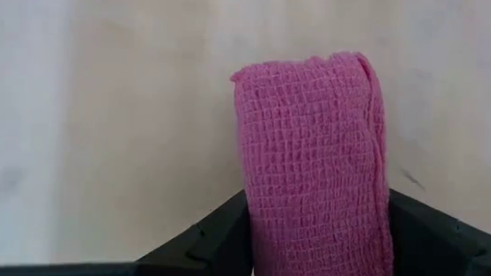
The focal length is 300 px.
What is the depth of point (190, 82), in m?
0.113
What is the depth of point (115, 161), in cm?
11.3
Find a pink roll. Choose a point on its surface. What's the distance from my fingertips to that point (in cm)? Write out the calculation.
Where the fingertips would meet: pixel (315, 196), depth ≈ 11.0 cm
Pink roll: pixel (313, 177), depth ≈ 8.5 cm
Forward = object depth − fingertip depth = 8.5 − 11.0 = -2.5 cm
Right of the fingertips ≈ -0.3 cm
Down from the fingertips ≈ -0.9 cm
Straight-line distance = √(forward² + right² + down²) = √((-2.5)² + (-0.3)² + (-0.9)²) = 2.7 cm
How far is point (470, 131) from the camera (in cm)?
12.4
